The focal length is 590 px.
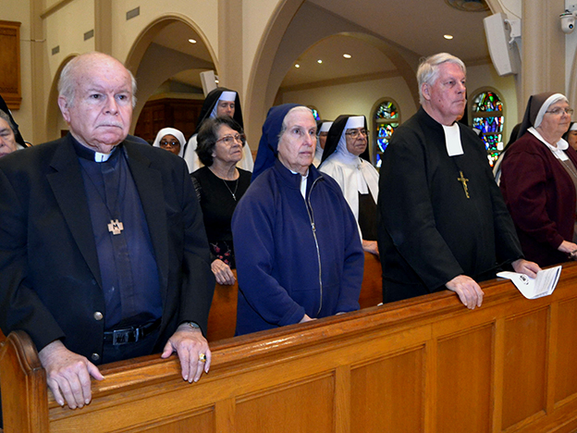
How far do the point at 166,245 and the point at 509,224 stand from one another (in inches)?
64.7

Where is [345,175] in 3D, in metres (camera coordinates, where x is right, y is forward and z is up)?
(0.40, 4.18, 0.29)

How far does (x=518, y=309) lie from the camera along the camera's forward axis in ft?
8.12

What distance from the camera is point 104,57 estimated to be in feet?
5.31

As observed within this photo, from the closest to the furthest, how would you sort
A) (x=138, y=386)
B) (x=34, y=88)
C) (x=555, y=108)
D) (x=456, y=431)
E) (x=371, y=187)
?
(x=138, y=386) < (x=456, y=431) < (x=555, y=108) < (x=371, y=187) < (x=34, y=88)

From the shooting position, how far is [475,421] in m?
2.32

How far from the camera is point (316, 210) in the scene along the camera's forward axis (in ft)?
7.55

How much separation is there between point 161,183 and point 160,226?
136mm

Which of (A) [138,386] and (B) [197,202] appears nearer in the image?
(A) [138,386]

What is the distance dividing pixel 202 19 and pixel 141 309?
9351 mm

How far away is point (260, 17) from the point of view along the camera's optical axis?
363 inches

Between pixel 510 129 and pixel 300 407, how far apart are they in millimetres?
12134

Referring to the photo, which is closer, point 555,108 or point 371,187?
point 555,108

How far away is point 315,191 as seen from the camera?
233cm

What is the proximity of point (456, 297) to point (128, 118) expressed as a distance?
1342 millimetres

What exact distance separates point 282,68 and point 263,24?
1039 mm

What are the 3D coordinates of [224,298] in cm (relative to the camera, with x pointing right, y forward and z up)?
(-31, 288, -39)

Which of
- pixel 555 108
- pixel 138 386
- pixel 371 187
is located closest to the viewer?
pixel 138 386

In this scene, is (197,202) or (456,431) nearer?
(197,202)

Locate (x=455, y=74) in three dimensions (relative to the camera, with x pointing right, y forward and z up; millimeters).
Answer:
(698, 2452, 594)

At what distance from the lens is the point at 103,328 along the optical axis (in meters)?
1.56

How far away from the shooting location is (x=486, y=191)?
8.44 feet

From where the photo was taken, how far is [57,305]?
1543mm
